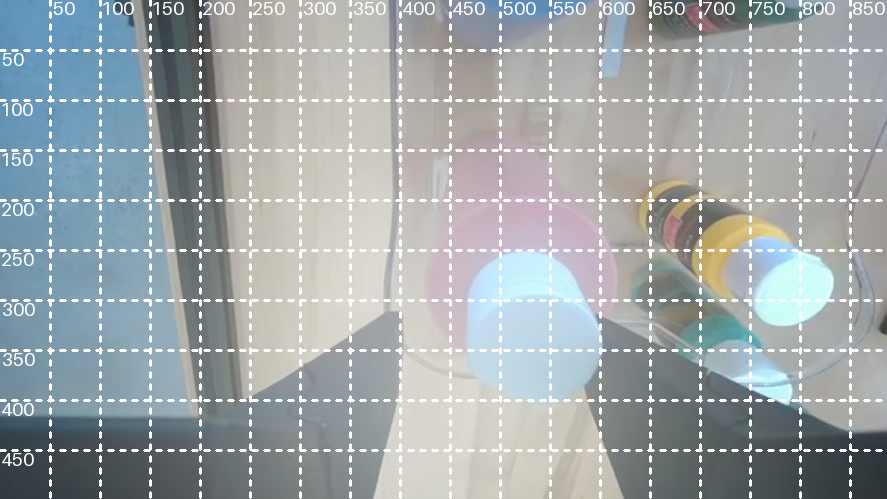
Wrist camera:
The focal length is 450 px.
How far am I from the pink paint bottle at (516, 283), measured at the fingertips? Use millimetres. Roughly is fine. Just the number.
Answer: 25
